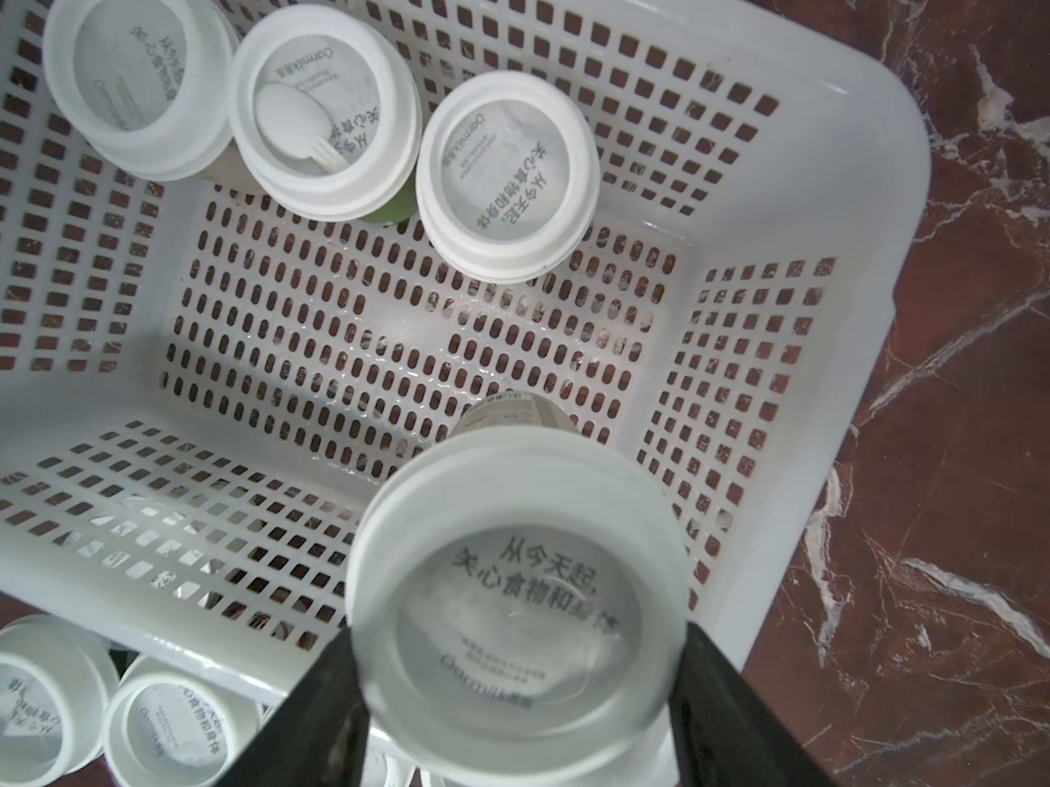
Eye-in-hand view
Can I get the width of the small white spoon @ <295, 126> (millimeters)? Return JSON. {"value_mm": 23}
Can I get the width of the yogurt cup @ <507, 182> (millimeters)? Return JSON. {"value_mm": 68}
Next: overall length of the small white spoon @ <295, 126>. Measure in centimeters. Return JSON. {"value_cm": 4.2}
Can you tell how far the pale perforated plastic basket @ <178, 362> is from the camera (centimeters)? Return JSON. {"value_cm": 26.2}
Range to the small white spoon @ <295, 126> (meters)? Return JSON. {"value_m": 0.177}
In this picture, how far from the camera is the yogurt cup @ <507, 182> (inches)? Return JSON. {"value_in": 7.0}
